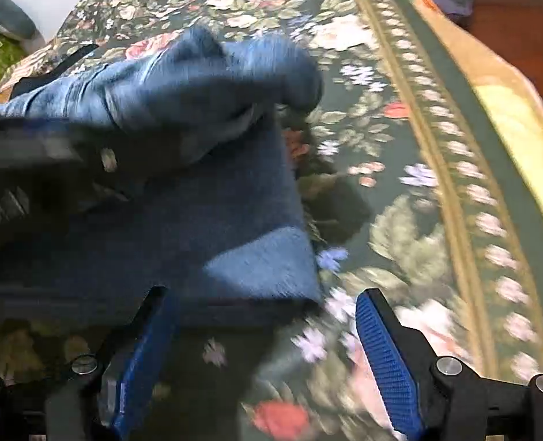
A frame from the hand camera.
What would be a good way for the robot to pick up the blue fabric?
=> Pinch a raised fold or an edge of the blue fabric and lift slowly, taking care not to grab the flowery cloth underneath.
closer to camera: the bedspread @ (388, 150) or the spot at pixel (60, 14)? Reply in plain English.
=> The bedspread @ (388, 150) sits closer.
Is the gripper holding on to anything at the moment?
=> It doesn't appear to be, as the two dark fingertips at the bottom are apart with nothing clearly gripped between them.
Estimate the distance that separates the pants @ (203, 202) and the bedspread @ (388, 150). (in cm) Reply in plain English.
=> Approximately 11.5 centimeters.
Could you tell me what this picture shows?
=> A folded or bunched piece of dark blue, denim-like fabric lies on a dark green floral cloth with a striped border, with dark gripper parts in the foreground.
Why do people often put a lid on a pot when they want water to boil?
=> The lid traps heat and steam, so the water boils sooner and uses less energy.
